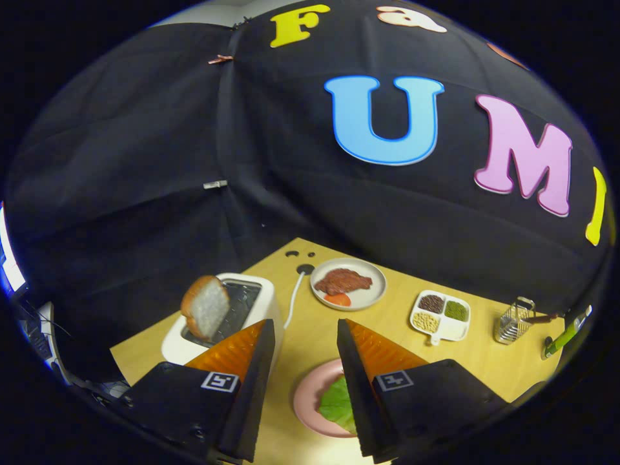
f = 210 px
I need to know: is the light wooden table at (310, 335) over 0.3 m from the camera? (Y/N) Y
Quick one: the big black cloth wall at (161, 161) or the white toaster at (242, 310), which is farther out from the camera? the big black cloth wall
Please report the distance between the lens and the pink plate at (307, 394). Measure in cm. 24.0 cm
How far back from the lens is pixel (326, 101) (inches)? 21.1 in
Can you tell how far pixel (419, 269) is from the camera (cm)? 59.8 cm
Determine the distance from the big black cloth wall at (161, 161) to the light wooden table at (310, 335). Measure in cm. 82.4 cm
